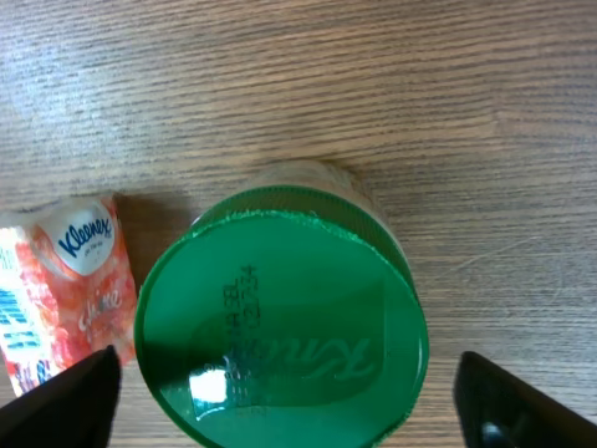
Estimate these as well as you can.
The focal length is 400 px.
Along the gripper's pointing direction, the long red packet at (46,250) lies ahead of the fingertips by 1.6 inches.
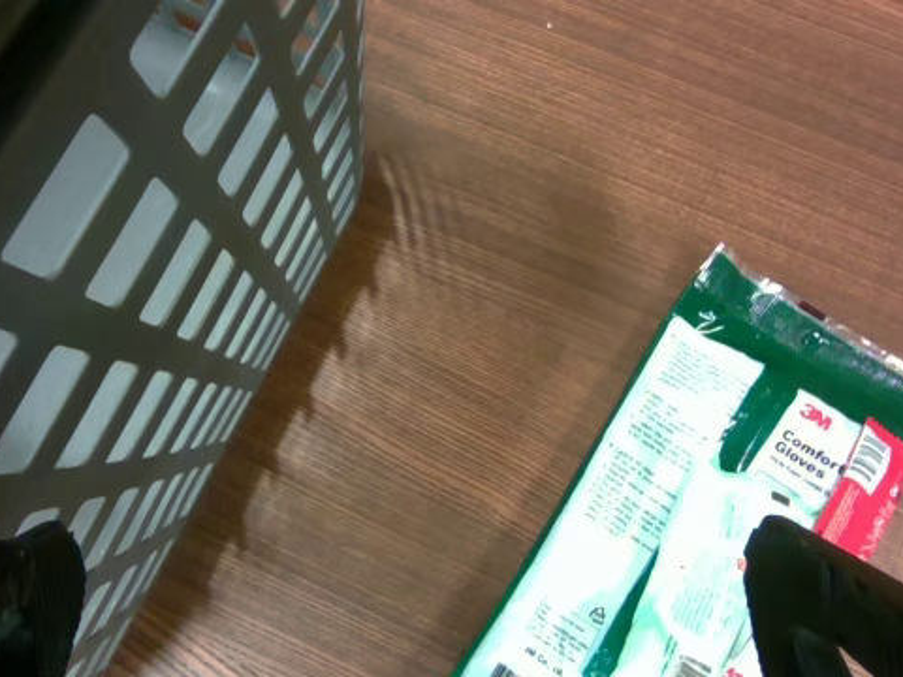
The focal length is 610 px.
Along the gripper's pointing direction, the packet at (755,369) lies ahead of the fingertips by 8.2 inches.
